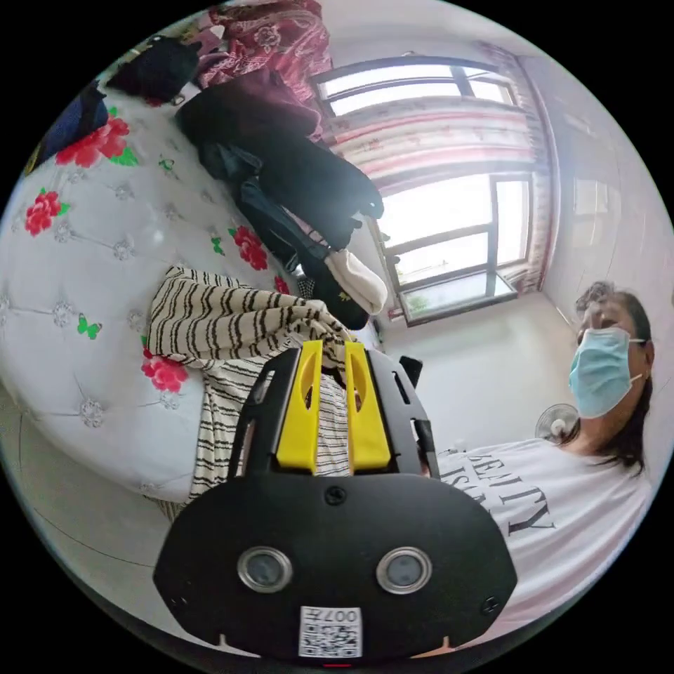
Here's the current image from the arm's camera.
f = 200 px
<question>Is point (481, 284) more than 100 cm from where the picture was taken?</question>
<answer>Yes.</answer>
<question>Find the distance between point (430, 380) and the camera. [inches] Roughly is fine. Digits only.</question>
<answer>77</answer>
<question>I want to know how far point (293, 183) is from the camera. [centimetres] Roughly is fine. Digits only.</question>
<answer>40</answer>
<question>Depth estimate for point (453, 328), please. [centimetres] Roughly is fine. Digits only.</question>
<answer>207</answer>
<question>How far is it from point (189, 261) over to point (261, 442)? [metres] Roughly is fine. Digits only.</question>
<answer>0.40</answer>
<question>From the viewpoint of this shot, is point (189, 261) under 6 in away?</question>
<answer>No.</answer>
